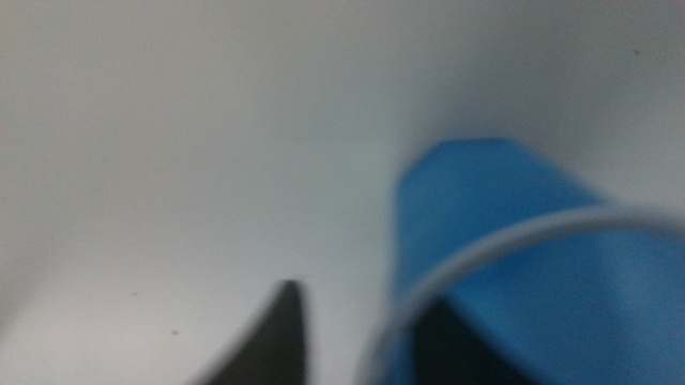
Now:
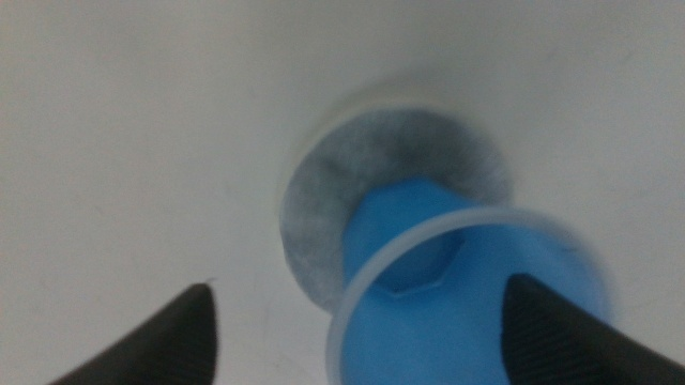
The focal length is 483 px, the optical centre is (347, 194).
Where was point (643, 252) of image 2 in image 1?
out of view
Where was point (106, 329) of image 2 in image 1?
out of view
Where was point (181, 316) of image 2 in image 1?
on the gripper
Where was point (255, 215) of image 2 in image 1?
out of view
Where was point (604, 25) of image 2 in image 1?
out of view
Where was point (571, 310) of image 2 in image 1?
on the gripper
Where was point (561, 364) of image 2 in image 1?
on the gripper
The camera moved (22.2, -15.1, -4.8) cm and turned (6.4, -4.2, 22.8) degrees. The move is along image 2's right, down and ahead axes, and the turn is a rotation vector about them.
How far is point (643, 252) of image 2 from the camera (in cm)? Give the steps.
In image 1: out of view, so can't triangulate
Estimated depth ~ 20.7 cm
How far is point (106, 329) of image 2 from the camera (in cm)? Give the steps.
In image 1: out of view, so can't triangulate
Estimated depth ~ 19.4 cm
